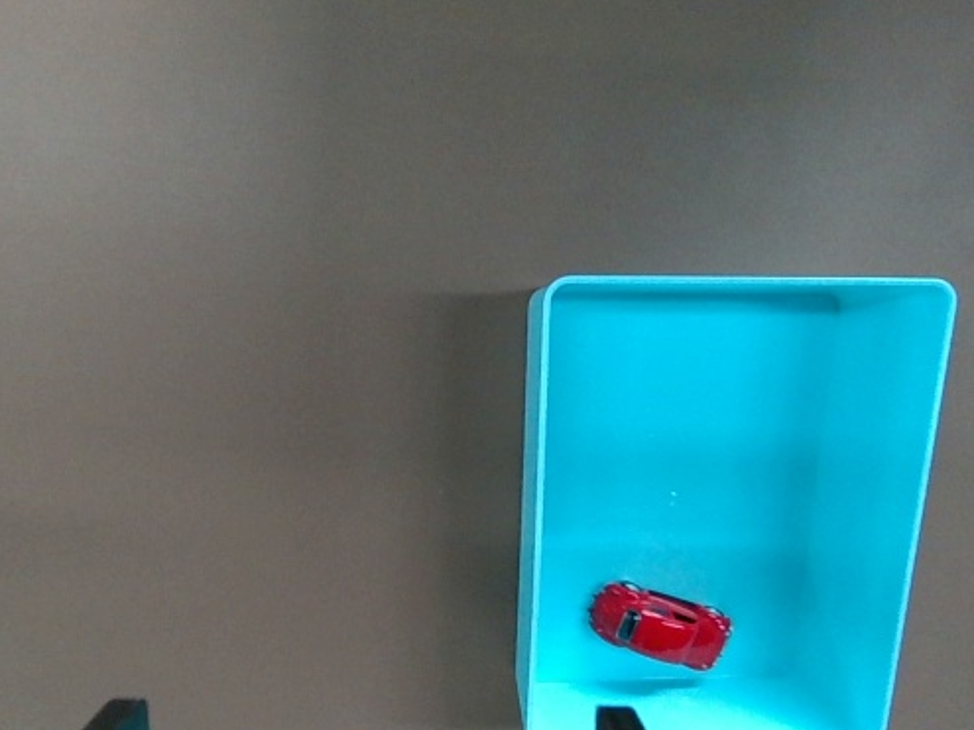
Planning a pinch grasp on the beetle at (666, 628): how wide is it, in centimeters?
4.5
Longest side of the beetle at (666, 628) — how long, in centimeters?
9.2
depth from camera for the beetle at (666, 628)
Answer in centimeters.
51.9
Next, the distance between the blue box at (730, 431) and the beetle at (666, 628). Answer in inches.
5.7
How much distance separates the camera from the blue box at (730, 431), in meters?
0.534
